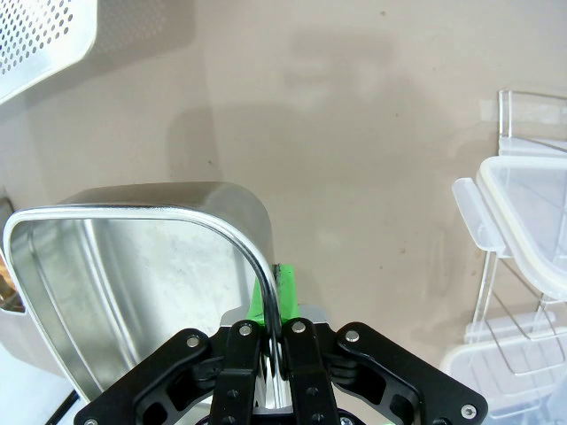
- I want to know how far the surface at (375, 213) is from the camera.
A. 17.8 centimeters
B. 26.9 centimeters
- B
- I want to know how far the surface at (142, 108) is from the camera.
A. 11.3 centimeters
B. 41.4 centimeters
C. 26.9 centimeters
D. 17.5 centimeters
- C
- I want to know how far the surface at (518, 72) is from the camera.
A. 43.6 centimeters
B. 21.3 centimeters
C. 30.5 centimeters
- B
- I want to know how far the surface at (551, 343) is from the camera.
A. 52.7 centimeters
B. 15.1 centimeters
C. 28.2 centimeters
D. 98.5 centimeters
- C
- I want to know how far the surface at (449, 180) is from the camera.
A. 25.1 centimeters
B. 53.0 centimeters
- A
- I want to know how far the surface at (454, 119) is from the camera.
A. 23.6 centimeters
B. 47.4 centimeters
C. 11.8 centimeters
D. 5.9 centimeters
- A
